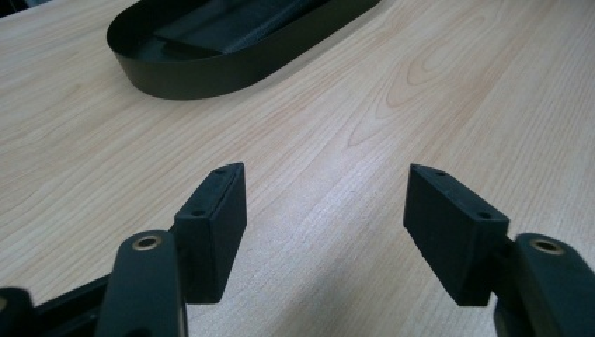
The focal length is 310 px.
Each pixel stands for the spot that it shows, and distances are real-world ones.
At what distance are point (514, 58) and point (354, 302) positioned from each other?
0.728ft

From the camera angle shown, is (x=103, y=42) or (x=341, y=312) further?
(x=103, y=42)

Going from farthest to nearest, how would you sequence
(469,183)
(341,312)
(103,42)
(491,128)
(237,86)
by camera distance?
(103,42) > (237,86) > (491,128) > (469,183) > (341,312)

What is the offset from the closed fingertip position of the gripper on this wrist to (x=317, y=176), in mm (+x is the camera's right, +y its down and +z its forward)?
(2, -3, 57)

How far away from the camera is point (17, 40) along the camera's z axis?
0.319m

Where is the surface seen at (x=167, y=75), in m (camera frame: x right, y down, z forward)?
(-0.090, -0.065, 0.211)

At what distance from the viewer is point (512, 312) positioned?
6.2 cm

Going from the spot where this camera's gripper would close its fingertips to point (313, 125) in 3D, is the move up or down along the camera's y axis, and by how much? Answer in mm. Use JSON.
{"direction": "up", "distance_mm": 35}

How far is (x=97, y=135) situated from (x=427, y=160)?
0.703 ft

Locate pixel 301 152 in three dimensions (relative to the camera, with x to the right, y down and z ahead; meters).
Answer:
(0.002, -0.010, 0.183)

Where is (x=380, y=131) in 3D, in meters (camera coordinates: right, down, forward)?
(0.052, -0.023, 0.190)

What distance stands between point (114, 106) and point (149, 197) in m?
0.103

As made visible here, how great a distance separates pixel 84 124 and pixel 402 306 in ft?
0.767

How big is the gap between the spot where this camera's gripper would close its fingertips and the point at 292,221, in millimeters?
46

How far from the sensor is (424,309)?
0.122 m

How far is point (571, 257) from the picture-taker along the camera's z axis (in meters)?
0.060

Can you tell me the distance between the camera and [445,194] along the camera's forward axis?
0.079 metres

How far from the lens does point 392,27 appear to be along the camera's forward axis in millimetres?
274

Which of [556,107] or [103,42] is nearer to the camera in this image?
[556,107]

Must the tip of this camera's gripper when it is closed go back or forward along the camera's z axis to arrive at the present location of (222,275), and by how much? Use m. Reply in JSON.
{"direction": "back", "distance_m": 0.037}

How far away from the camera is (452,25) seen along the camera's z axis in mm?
266

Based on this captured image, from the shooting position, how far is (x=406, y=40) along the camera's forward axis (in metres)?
0.258

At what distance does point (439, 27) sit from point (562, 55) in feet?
0.301

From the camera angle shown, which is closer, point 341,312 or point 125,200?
point 341,312

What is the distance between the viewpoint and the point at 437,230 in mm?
83

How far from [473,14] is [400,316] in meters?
0.279

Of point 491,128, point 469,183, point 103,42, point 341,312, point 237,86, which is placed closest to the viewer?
point 341,312
